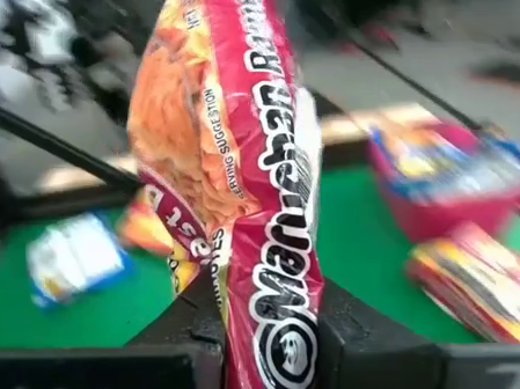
What's the actual width across the blue Soy Sauce packet at (79, 261) in mm? Use a full sentence.

For the blue Soy Sauce packet at (79, 261), the width is 115 mm.

How do the noodle packet at (225, 137) and the blue Soy Sauce packet at (79, 261) compare, which is closer to the camera? Use a full sentence.

Between the noodle packet at (225, 137) and the blue Soy Sauce packet at (79, 261), the one that comes first in depth is the noodle packet.

